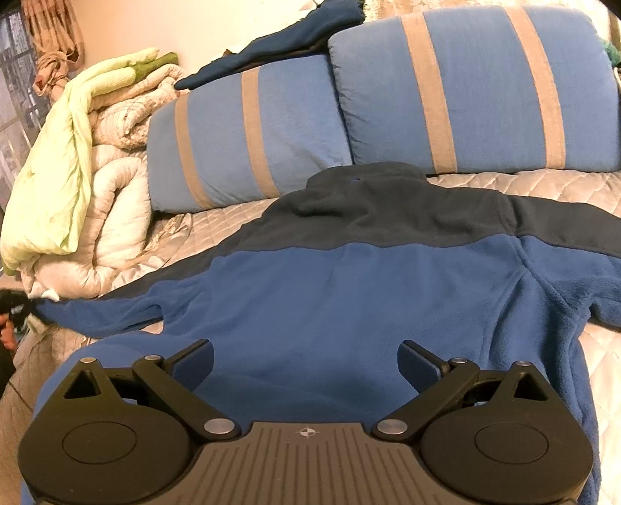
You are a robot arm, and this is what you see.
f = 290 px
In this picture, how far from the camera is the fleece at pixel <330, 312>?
290 millimeters.
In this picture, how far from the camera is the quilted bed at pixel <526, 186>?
346 millimeters.
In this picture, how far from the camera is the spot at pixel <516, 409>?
51 millimeters.
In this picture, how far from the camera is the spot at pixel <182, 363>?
91 millimeters.
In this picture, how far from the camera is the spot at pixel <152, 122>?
686 millimeters.
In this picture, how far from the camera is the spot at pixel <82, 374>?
63 millimeters.
